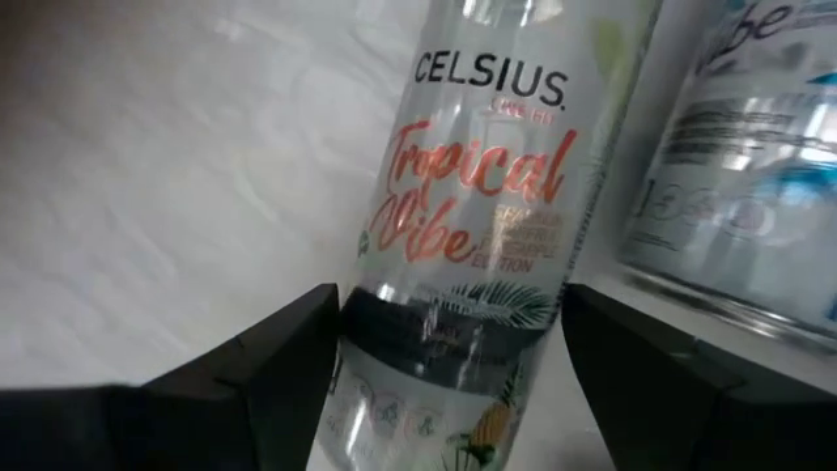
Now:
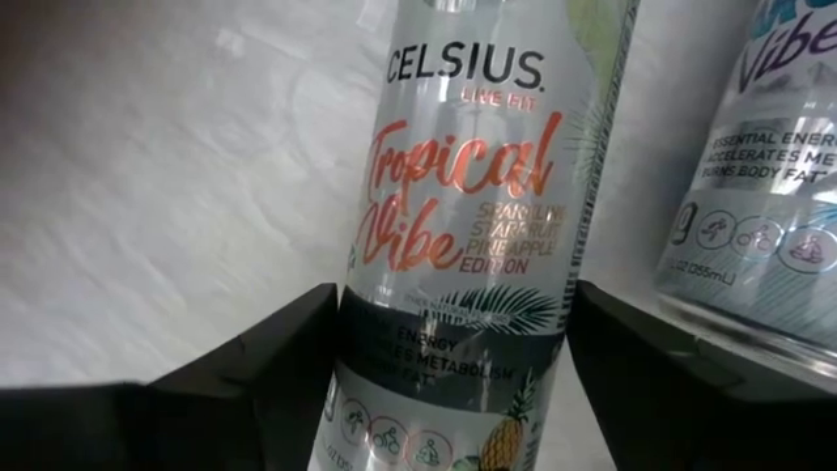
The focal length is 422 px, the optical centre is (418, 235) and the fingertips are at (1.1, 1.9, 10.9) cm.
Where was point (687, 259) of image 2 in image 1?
[643, 230]
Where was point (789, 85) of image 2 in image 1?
[735, 69]
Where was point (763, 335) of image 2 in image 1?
[714, 300]
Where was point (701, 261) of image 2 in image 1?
[655, 231]
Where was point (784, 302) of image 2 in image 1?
[722, 267]
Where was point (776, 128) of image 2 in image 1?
[722, 108]
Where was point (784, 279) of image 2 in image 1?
[722, 245]
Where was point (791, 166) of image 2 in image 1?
[733, 142]
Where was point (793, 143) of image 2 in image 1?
[736, 121]
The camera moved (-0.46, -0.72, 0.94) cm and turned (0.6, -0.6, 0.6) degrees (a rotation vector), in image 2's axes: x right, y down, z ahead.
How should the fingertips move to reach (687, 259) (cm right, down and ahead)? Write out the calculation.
In image 1: (643, 230)
Lens distortion: small
Corrected for the turn = (643, 230) rotated by (-0.6, 0.6, -0.6) degrees = (649, 232)
Parallax in x = 649 - 687 = -38 px
Pixels from centre = 649 - 418 = 231 px
Depth = (focal length * move right - pixels from centre * move ahead) / parallax = (422 * (-0.46) - 231 * 0.94) / (-38) = (-194.12 - 217.14) / (-38) = -411.26 / (-38) = 10.8 cm
Right of the camera = (x - centre x) * depth / focal length = (687 - 418) * 10.8 / 422 = 6.9 cm
Down from the camera = (y - centre y) * depth / focal length = (259 - 235) * 10.8 / 422 = 0.6 cm
Offset = (right, down, depth) - fingertips = (6.9, 0.6, 10.8) - (1.1, 1.9, 10.9) = (5.8, -1.3, -0.1) cm
Between the fingers? no
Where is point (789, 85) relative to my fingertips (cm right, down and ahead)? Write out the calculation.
In image 1: (735, 69)
Lens distortion: small
Corrected for the turn = (735, 69) rotated by (-0.6, 0.6, -0.6) degrees = (739, 69)
Parallax in x = 739 - 789 = -50 px
Pixels from centre = 739 - 418 = 321 px
Depth = (focal length * move right - pixels from centre * move ahead) / parallax = (422 * (-0.46) - 321 * 0.94) / (-50) = (-194.12 - 301.74) / (-50) = -495.86 / (-50) = 9.9 cm
Right of the camera = (x - centre x) * depth / focal length = (789 - 418) * 9.9 / 422 = 8.7 cm
Down from the camera = (y - centre y) * depth / focal length = (85 - 235) * 9.9 / 422 = -3.5 cm
Offset = (right, down, depth) - fingertips = (8.7, -3.5, 9.9) - (1.1, 1.9, 10.9) = (7.6, -5.4, -1.0) cm
Between the fingers? no
